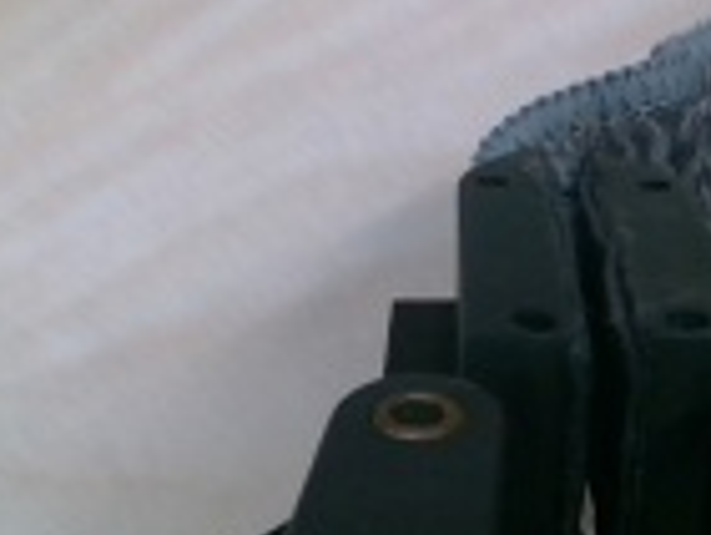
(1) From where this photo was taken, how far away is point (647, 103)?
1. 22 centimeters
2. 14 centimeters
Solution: 2. 14 centimeters
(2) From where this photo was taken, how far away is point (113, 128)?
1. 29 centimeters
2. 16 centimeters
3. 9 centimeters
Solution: 2. 16 centimeters
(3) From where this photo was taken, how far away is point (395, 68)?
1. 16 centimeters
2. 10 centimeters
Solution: 1. 16 centimeters
